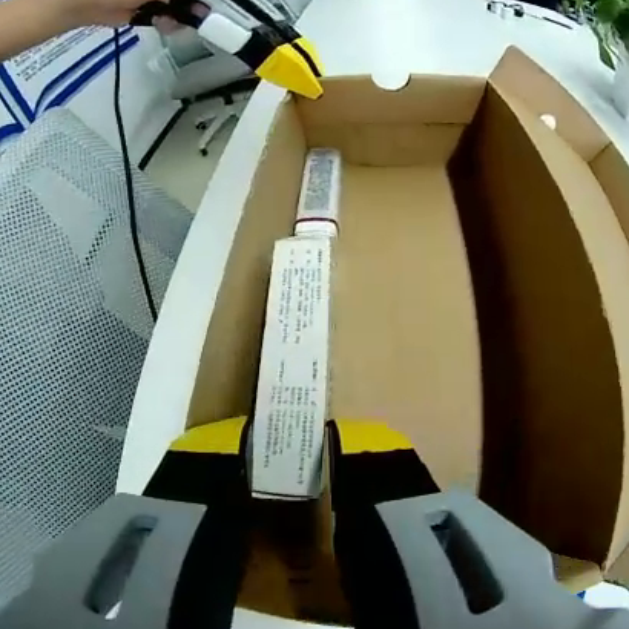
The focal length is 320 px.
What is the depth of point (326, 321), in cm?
12.9
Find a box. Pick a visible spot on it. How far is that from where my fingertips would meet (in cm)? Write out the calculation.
Where the fingertips would meet: at (317, 410), depth ~ 12.8 cm
Box: at (293, 372), depth ~ 12.0 cm
Forward = object depth - fingertip depth = 12.0 - 12.8 = -0.8 cm
Right of the fingertips ~ -1.0 cm
Down from the fingertips ~ -2.0 cm
Straight-line distance = sqrt(forward**2 + right**2 + down**2) = sqrt((-0.8)**2 + (-1.0)**2 + (-2.0)**2) = 2.4 cm
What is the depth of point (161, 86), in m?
1.781
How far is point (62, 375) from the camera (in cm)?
19.1
